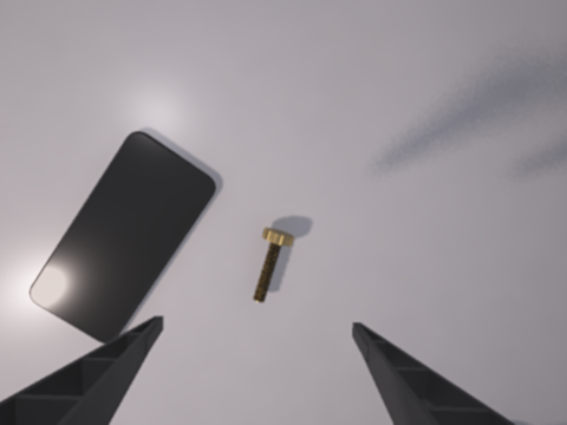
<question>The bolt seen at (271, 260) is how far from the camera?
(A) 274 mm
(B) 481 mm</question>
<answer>A</answer>
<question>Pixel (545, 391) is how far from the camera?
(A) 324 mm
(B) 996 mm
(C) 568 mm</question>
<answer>A</answer>
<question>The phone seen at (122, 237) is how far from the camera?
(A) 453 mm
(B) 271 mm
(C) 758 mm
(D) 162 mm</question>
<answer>B</answer>
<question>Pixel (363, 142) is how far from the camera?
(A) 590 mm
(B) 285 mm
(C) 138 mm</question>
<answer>B</answer>
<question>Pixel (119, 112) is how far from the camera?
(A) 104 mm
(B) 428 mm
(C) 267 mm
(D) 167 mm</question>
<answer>C</answer>
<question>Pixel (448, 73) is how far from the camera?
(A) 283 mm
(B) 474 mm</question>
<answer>A</answer>
